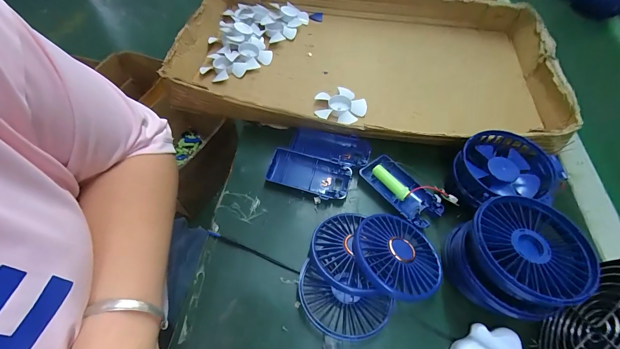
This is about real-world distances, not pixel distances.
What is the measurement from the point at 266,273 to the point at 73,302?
148 millimetres

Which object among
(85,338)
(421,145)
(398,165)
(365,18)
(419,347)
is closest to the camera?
(85,338)

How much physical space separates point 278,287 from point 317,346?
0.061m

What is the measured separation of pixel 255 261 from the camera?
11.59 inches

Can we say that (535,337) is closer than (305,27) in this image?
Yes

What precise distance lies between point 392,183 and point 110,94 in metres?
0.296

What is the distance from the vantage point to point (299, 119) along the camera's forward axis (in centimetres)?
35.9

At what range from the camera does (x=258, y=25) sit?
0.496 meters

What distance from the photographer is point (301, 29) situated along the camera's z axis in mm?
513

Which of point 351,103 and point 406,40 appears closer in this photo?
point 351,103

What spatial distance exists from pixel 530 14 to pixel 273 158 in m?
0.460

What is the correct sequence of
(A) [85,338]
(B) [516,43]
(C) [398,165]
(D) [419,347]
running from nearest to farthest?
(A) [85,338], (D) [419,347], (C) [398,165], (B) [516,43]

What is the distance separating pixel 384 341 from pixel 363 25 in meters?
0.520

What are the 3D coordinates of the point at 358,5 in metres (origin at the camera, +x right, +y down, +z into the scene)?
(0.087, -0.305, 0.534)

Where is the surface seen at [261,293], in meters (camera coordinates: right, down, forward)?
(-0.046, 0.112, 0.278)

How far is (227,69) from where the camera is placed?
1.457 feet

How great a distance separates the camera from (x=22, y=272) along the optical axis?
17.1cm

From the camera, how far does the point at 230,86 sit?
0.441m

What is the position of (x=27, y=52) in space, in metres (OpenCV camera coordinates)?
(-0.185, -0.080, 0.194)

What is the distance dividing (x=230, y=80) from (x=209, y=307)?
311mm

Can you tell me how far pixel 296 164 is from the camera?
35.3 cm

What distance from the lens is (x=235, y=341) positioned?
25.2 centimetres

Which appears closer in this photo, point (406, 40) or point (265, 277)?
point (265, 277)
